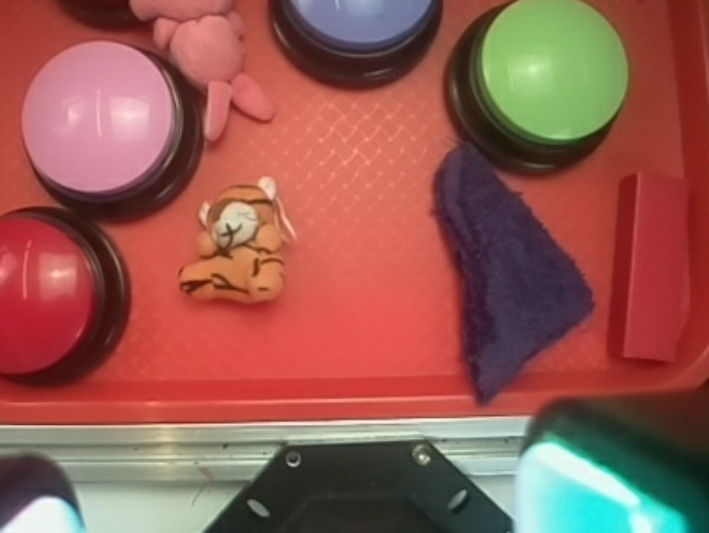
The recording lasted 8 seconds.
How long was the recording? The recording lasted 8 seconds.
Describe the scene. A red tray holds several round domed buttons with black bases, in colours including pink, red, blue and green. Among them are a small tiger toy, a pink plush toy, a dark purple-blue cloth and a red block. Parts of the gripper show along the bottom edge.
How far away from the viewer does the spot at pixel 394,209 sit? 29.5 cm
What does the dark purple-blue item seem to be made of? It seems to be made of a soft, fuzzy fabric like terry cloth.
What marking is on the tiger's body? Black stripes
